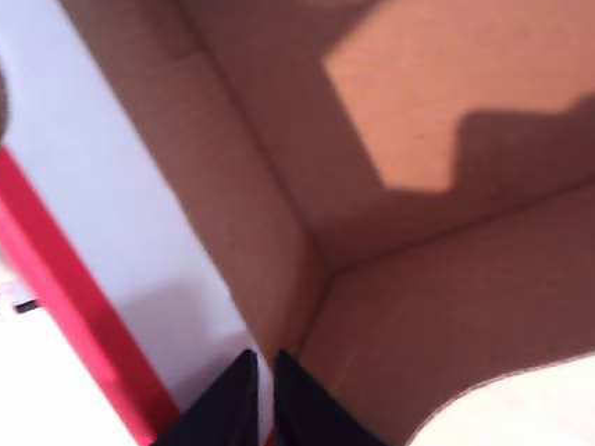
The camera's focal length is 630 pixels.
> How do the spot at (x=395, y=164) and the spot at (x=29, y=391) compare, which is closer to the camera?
the spot at (x=395, y=164)
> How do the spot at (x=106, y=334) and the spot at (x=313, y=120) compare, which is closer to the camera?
the spot at (x=106, y=334)
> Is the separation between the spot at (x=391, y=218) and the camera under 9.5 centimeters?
no
